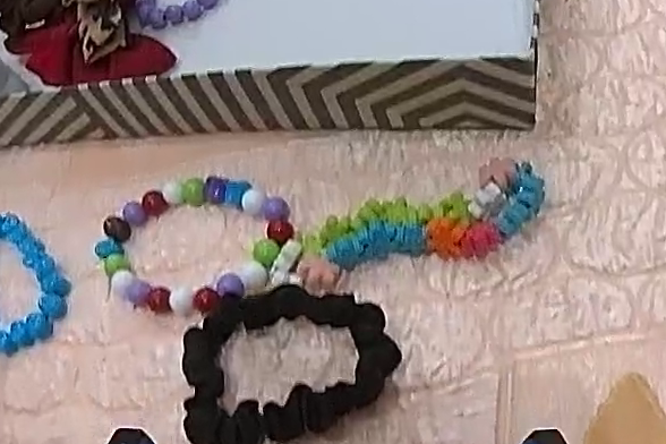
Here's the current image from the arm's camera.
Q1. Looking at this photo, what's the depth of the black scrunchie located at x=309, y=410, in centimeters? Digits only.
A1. 20.1

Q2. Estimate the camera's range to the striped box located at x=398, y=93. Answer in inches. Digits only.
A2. 9.1

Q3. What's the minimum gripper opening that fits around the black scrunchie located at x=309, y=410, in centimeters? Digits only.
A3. 6.3

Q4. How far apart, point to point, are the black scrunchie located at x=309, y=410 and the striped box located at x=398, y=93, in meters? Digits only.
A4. 0.109

